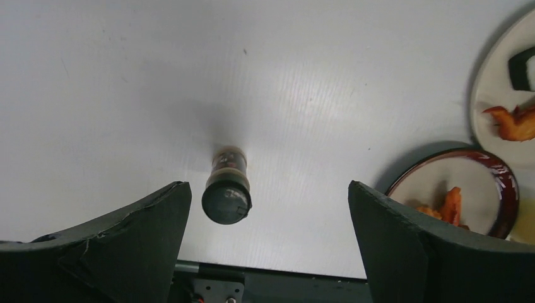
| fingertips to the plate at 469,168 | 327 mm. |
